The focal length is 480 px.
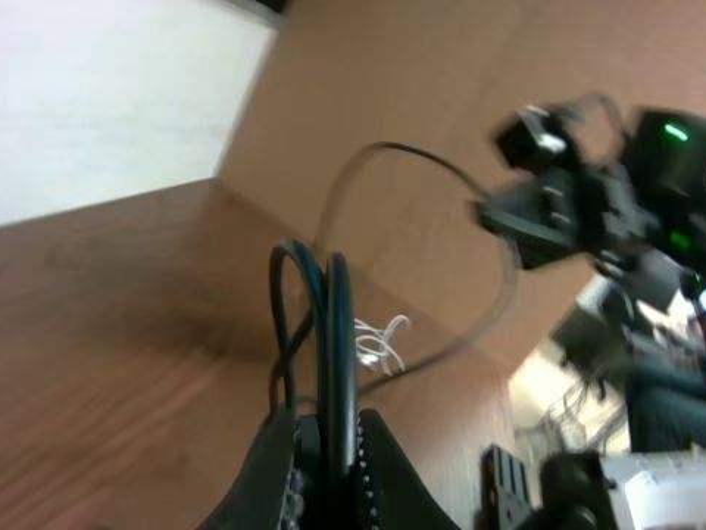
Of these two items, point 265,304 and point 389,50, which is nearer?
point 265,304

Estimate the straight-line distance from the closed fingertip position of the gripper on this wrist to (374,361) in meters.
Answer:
0.717

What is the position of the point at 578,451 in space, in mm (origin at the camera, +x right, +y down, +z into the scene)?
(248, 205, 534)

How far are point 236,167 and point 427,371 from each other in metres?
0.618

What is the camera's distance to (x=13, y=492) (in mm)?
360

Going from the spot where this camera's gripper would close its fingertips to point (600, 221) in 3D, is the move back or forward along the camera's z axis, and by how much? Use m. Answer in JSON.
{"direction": "forward", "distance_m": 0.253}

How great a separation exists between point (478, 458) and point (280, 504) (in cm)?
73.6

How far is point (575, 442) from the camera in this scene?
2.570 meters

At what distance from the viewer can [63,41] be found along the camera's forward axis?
1.765 feet

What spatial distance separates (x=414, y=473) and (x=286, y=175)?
3.379 feet

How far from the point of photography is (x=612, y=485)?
472 millimetres

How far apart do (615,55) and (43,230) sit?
0.968m

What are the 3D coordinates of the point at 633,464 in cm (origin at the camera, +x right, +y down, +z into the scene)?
(28.0, 20.0, 48.7)

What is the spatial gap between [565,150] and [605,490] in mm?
330

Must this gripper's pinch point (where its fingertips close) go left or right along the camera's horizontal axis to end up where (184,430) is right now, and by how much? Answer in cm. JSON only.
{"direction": "left", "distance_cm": 17.2}

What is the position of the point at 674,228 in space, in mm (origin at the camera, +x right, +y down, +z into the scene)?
(263, -30, 402)

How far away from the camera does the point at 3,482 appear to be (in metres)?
0.362

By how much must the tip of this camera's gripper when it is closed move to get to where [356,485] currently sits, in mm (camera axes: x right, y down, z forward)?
(6, 1, -19)

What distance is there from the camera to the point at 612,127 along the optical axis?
882mm

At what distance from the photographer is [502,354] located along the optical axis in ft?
3.452

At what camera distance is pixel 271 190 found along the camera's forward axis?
1.080 m

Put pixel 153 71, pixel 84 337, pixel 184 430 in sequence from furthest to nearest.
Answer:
pixel 153 71 → pixel 84 337 → pixel 184 430

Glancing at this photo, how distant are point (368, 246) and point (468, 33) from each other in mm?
462

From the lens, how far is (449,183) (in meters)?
0.984

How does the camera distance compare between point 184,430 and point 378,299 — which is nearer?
point 184,430

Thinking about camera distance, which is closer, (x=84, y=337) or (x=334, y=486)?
(x=334, y=486)

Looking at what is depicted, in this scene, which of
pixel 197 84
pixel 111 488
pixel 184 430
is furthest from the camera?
pixel 197 84
